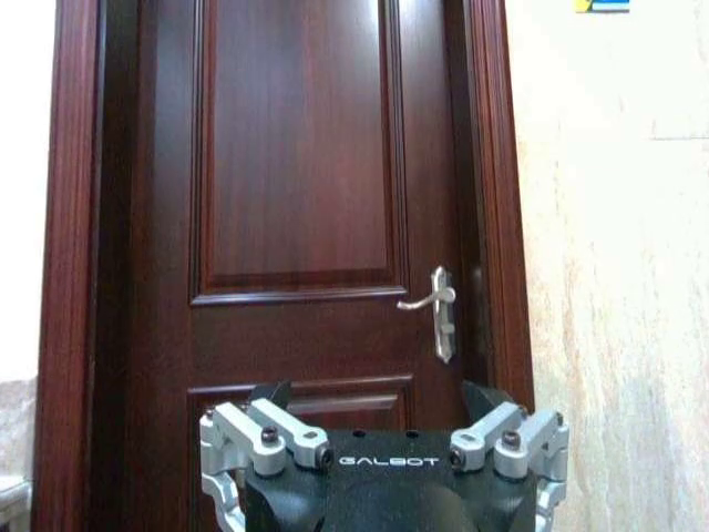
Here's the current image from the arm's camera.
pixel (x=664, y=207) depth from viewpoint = 0.652 m
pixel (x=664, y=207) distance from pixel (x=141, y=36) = 1.056 m
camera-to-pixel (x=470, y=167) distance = 0.680 m
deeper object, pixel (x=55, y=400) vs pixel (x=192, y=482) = pixel (x=192, y=482)
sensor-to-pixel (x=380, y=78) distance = 0.771 m
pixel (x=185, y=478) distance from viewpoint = 0.678 m
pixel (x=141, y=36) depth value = 0.761 m
